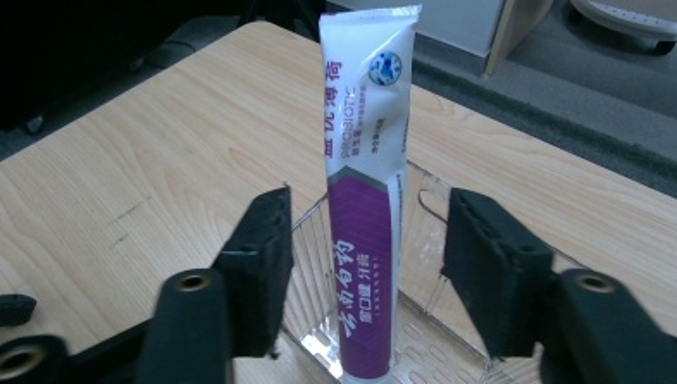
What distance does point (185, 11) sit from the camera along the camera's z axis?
4.497ft

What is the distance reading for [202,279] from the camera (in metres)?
0.07

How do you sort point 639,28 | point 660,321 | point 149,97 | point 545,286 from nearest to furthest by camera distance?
point 545,286 < point 660,321 < point 149,97 < point 639,28

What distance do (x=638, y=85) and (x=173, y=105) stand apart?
1502 millimetres

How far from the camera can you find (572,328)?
6.0cm

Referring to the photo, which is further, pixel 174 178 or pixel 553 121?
pixel 553 121

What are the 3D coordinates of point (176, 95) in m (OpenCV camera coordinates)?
(-0.171, -0.102, 0.394)

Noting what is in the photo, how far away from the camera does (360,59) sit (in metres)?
0.13

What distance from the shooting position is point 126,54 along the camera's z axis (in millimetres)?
1308

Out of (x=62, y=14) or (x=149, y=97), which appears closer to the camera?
(x=149, y=97)

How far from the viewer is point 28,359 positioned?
2.12 inches

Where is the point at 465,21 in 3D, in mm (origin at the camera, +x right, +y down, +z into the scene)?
(431, -576, 1259)

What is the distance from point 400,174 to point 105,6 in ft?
4.54

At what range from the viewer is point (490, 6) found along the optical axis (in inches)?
46.34

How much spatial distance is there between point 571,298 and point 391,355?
0.15 m

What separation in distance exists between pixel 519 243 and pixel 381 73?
0.257 feet

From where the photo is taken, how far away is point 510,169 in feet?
1.04

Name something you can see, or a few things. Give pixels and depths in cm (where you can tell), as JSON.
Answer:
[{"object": "clear plastic bin", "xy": [431, 348]}, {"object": "toothpaste tube", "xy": [366, 200], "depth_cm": 16.1}]
